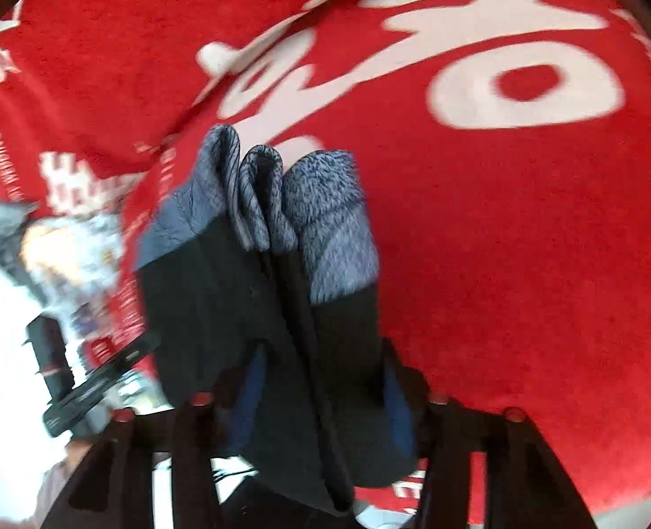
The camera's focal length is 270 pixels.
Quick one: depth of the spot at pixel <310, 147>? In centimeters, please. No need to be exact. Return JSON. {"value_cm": 19}
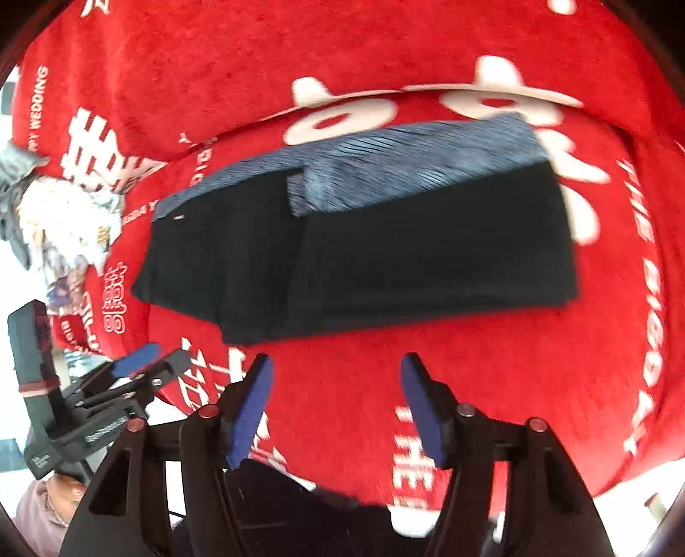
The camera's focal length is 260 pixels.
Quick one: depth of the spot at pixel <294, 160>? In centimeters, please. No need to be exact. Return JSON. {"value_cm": 26}
